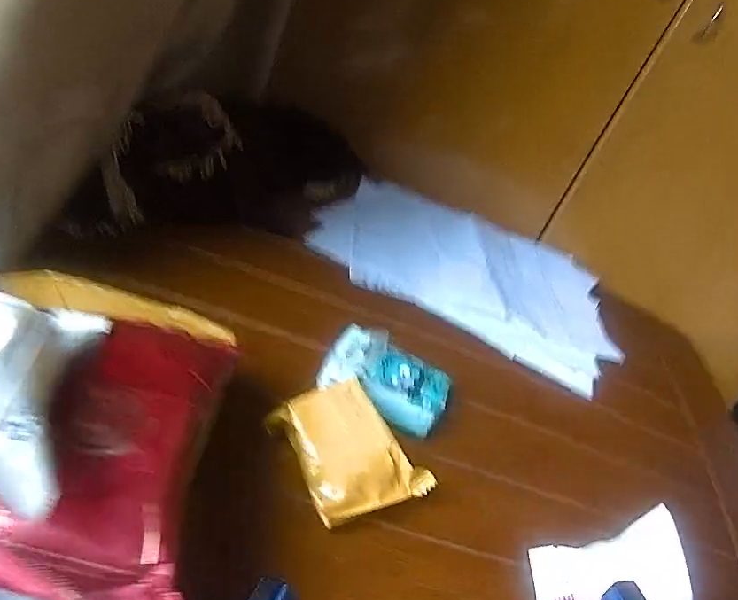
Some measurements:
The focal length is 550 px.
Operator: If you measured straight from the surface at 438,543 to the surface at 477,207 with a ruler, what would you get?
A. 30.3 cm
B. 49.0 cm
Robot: B. 49.0 cm
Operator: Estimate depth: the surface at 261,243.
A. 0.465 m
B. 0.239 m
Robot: A. 0.465 m
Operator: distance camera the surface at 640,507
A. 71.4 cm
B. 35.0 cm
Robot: B. 35.0 cm
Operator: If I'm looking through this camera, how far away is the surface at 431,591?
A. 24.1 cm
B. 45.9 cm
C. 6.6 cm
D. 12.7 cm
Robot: A. 24.1 cm
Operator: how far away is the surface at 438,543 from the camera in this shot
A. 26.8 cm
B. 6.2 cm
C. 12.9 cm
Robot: A. 26.8 cm
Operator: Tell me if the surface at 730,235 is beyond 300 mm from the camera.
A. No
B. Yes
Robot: B. Yes
